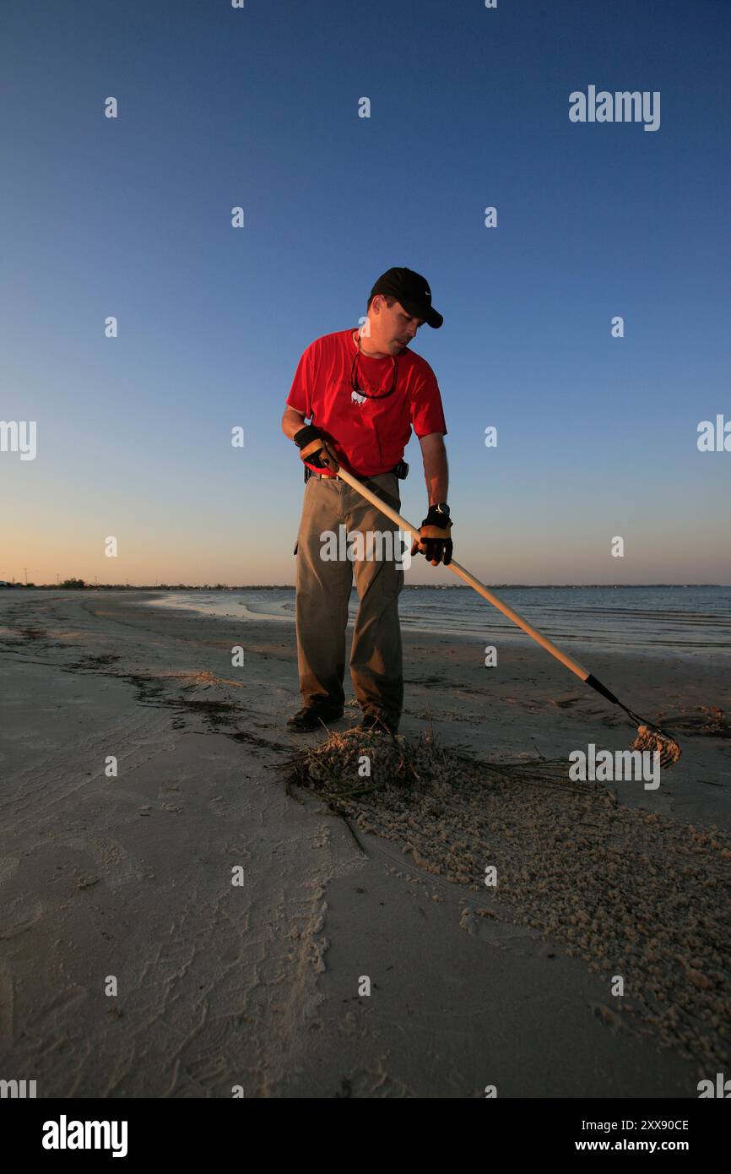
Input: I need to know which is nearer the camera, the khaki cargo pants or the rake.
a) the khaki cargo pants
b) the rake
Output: b
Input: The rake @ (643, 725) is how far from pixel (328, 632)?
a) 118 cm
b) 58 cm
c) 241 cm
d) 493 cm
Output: a
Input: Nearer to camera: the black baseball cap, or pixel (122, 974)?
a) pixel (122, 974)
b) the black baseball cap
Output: a
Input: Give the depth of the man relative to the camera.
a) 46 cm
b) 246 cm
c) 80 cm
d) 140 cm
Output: b
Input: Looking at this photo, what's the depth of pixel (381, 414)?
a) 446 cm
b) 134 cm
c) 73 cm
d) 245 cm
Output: d
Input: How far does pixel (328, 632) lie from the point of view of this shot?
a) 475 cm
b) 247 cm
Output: b
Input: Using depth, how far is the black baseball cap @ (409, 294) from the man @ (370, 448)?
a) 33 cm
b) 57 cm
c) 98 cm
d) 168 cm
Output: b
